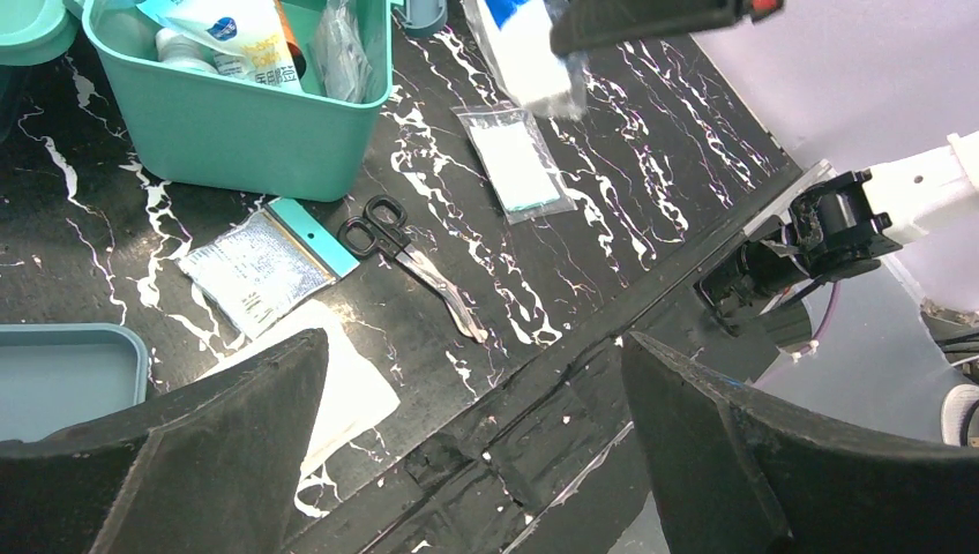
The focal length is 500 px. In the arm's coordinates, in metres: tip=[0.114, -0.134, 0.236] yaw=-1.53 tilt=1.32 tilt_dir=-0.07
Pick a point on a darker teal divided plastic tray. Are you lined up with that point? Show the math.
Darker teal divided plastic tray: pixel (73, 366)
Going straight down, the gripper lands at: (343, 430)
Error right in the picture ~ -0.159 m
Error up in the picture ~ 0.029 m
Picture right, in the arm's axes = (cos(yaw), sin(yaw)) = (cos(-1.53), sin(-1.53)) = (0.041, -0.999)
Picture up, in the arm's axes = (-sin(yaw), cos(yaw)) = (0.999, 0.041)
Move = error right * picture right + error up * picture up = -0.159 * (0.041, -0.999) + 0.029 * (0.999, 0.041) = (0.022, 0.160) m
New position = tip + move = (0.114, -0.134) + (0.022, 0.160) = (0.136, 0.026) m
Distance to move = sqrt(0.022**2 + 0.160**2) = 0.162 m
Lined up (within 0.02 m)? 0.162 >= 0.02, so no
